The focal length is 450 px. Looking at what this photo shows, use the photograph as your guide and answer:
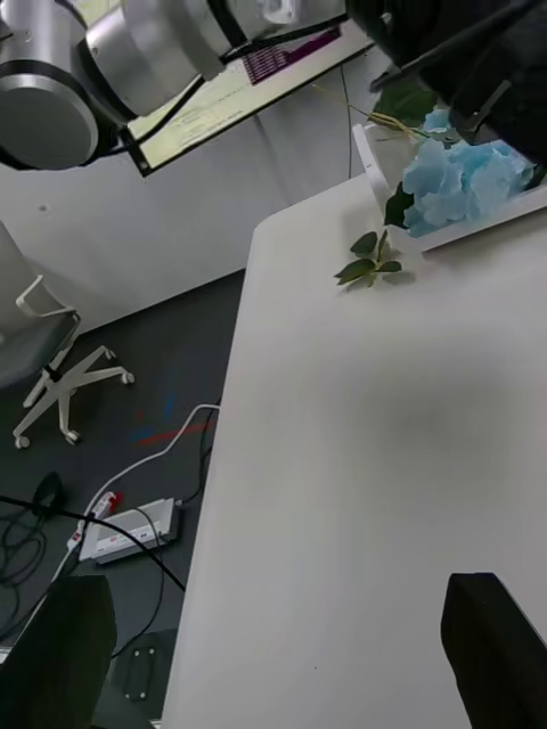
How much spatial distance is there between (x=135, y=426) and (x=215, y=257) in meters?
1.139

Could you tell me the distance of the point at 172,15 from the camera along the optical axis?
0.960 ft

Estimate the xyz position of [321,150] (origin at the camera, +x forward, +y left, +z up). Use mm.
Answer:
(2134, -260, 1031)

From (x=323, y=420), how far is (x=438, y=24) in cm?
31.5

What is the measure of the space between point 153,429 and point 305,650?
1.799 meters

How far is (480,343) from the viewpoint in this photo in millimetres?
421

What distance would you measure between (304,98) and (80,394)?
6.352 feet

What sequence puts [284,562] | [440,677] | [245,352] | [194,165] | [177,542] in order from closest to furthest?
[440,677], [284,562], [245,352], [177,542], [194,165]

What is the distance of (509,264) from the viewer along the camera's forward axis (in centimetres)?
48.4

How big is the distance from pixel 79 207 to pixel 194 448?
1.631 metres

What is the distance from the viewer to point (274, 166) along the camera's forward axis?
221.8 centimetres

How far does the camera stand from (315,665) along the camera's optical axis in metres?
0.284

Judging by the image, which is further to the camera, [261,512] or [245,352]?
[245,352]

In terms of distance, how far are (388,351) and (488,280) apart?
0.135 meters

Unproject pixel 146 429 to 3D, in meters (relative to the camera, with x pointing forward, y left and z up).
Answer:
(2.028, 0.548, -0.290)

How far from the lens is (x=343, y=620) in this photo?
29.7 centimetres

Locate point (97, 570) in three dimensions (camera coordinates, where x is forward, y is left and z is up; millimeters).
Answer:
(1519, 581, -698)

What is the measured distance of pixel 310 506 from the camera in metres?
0.373

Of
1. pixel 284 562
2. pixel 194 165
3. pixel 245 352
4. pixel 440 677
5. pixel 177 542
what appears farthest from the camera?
pixel 194 165

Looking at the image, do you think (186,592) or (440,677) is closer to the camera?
(440,677)

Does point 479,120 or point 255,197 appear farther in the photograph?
point 255,197

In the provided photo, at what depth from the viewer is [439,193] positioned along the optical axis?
0.479 m

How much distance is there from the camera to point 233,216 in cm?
245.9
